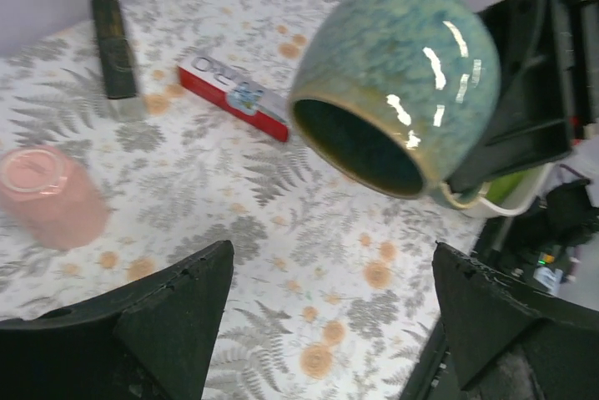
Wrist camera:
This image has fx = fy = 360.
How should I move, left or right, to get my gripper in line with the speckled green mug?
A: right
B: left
A
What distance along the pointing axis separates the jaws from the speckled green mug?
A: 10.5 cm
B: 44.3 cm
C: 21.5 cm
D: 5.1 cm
D
